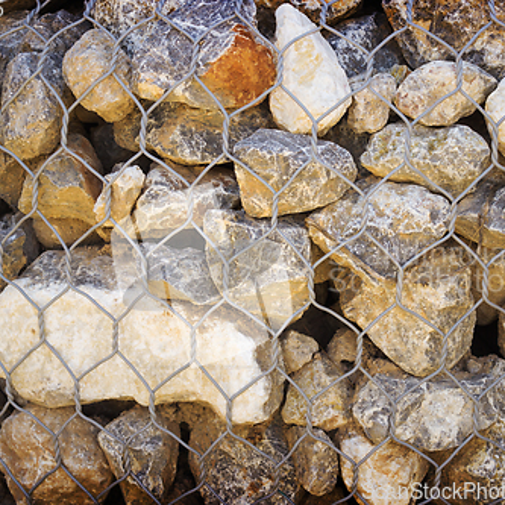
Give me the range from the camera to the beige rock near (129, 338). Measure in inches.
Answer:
25.9 inches
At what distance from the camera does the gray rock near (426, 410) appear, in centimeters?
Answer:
66.1 centimeters
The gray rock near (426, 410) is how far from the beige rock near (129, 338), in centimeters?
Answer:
31.8 centimeters
